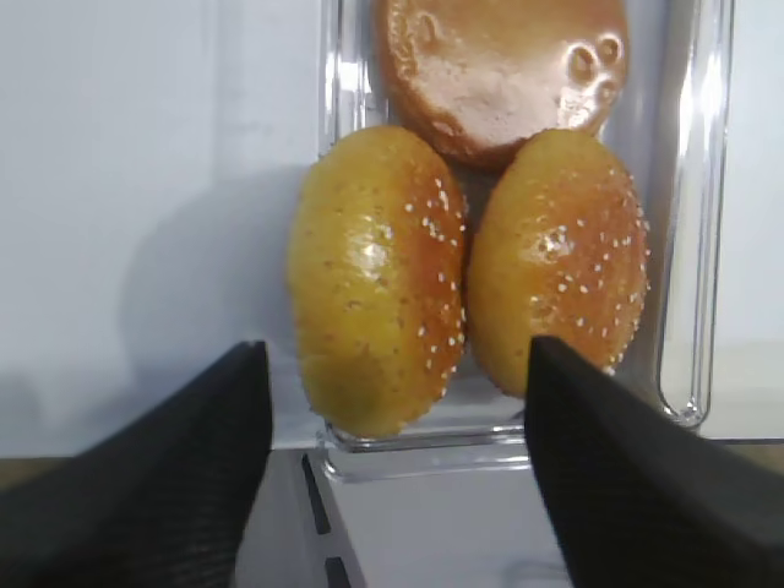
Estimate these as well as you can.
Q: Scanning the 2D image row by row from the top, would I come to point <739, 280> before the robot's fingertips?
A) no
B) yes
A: B) yes
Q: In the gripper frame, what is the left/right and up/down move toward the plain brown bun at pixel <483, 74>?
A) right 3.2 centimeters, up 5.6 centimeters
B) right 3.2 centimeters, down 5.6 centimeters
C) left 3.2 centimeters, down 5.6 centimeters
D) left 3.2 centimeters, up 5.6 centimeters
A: A) right 3.2 centimeters, up 5.6 centimeters
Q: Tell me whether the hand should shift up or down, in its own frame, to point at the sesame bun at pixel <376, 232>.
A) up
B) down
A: A) up
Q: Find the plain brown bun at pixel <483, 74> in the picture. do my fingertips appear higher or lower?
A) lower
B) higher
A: A) lower
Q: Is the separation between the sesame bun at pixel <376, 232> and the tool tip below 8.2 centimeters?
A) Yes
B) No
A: A) Yes
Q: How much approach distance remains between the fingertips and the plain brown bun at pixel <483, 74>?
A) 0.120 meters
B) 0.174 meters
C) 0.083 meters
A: A) 0.120 meters
